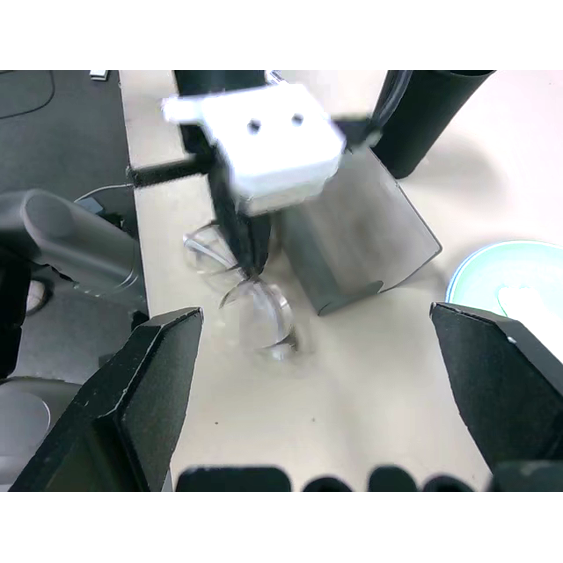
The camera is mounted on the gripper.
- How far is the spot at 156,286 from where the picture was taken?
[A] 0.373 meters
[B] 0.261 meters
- B
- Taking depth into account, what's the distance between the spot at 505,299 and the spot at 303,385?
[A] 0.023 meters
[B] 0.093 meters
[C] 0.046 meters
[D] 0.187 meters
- D
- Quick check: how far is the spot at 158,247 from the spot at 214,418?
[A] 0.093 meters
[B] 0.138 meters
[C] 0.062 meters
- B
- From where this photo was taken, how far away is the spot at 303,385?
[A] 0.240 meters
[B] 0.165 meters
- A
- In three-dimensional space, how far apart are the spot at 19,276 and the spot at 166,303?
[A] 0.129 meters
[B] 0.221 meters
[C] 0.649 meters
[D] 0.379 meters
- B
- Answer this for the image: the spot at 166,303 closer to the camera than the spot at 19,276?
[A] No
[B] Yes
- B
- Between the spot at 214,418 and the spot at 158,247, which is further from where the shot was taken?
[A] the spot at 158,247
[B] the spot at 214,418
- A
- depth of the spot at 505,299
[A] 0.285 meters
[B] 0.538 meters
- A
